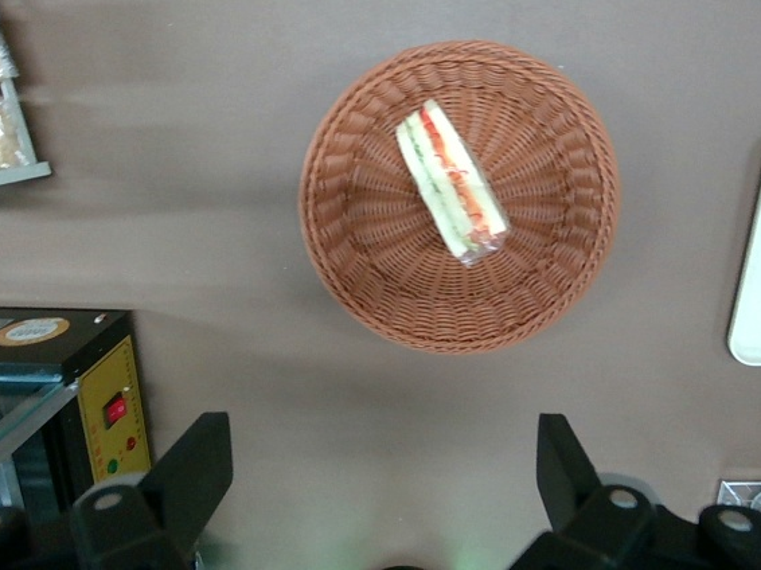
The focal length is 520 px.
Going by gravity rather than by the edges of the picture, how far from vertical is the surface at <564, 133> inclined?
28 degrees
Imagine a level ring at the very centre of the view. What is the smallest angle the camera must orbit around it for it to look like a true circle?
21 degrees
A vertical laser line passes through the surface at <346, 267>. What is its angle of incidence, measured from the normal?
61 degrees
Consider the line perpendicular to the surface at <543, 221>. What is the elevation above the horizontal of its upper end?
85 degrees
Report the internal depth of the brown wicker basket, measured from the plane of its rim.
1.9 in
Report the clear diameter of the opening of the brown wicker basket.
10.8 in
